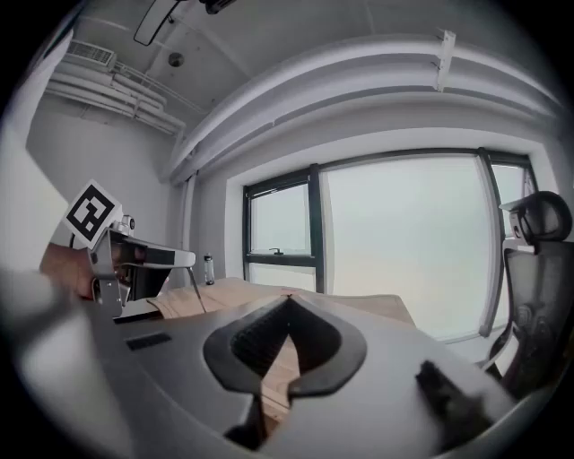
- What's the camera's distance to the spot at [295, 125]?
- 1005 mm.
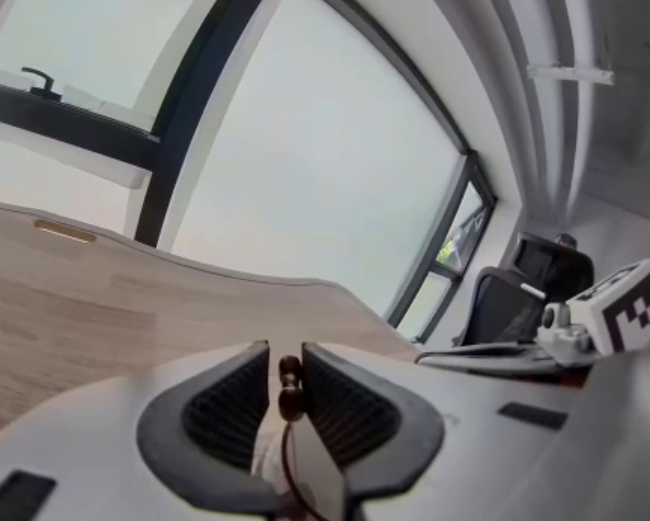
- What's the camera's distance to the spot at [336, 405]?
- 81 mm.
